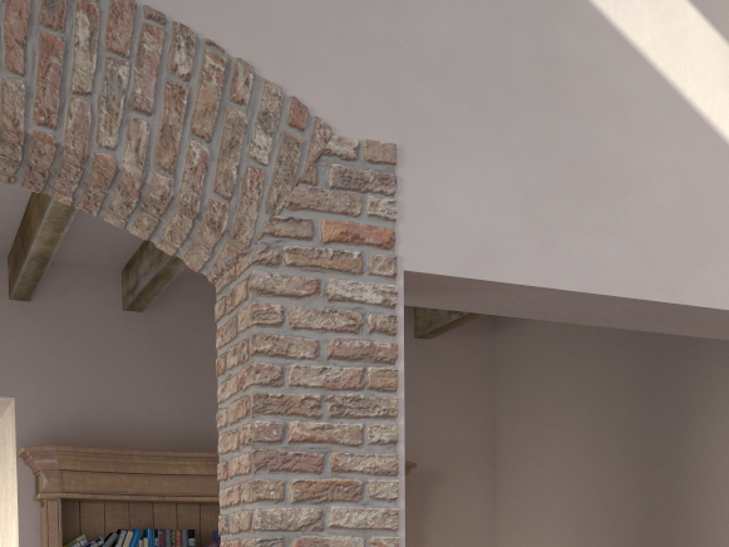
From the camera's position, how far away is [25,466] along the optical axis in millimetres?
5680

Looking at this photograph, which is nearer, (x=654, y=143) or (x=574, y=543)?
(x=654, y=143)

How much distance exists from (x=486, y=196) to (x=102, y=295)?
2984 millimetres

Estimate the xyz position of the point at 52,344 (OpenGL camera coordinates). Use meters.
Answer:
(-1.53, -0.35, -5.88)

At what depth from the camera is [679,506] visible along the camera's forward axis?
502 centimetres

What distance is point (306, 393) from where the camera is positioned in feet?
10.6

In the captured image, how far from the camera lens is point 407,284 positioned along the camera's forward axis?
3.57 m

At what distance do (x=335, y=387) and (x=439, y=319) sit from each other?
10.3 feet

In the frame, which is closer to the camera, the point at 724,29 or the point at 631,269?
the point at 631,269

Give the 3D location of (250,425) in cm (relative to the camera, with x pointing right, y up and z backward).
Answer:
(-31, -40, -317)

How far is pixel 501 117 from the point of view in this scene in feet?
12.0

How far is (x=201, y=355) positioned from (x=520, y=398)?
5.79ft

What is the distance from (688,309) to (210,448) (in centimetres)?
299

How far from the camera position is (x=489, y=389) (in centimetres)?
676

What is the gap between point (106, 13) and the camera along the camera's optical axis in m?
3.26

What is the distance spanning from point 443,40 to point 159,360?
2.94 m

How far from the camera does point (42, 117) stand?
3121 mm

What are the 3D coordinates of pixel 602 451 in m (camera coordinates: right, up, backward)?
(1.18, -0.83, -5.65)

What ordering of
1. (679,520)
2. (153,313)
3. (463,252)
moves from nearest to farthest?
(463,252), (679,520), (153,313)

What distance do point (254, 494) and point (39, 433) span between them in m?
2.96

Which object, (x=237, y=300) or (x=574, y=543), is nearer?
(x=237, y=300)

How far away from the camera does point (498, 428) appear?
667 cm

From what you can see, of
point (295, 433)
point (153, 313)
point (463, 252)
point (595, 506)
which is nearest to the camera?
point (295, 433)
